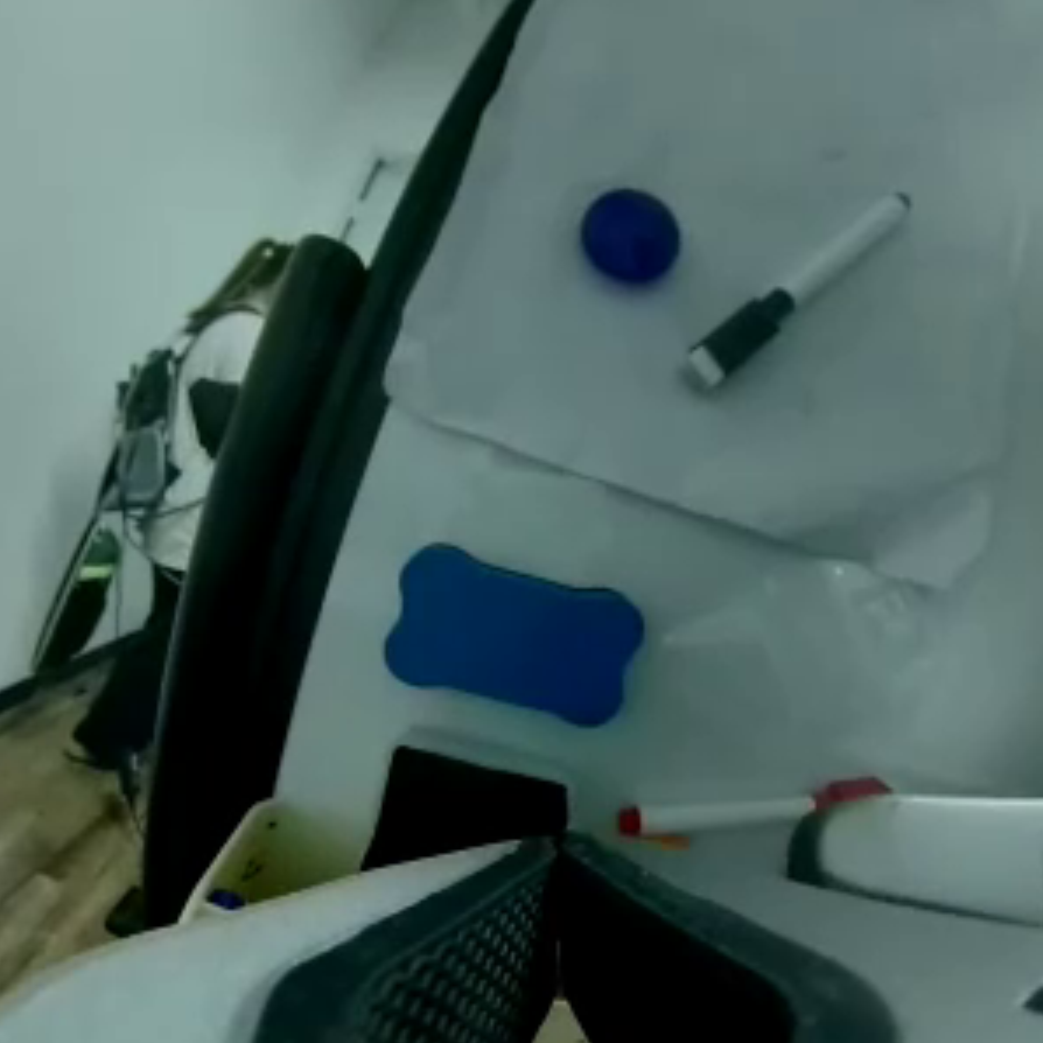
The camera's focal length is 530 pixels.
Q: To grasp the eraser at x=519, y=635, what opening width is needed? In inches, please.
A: Probably around 1.4 inches.
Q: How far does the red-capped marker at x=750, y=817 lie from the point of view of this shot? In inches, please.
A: It's 6.7 inches away.
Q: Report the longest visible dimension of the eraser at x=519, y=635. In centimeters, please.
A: That's around 6.7 centimeters.
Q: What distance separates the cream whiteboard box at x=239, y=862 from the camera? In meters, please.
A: It's about 0.141 meters away.
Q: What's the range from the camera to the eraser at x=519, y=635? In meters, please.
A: It's roughly 0.146 meters from the lens.
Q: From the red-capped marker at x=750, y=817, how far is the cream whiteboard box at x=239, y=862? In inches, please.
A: Around 6.7 inches.
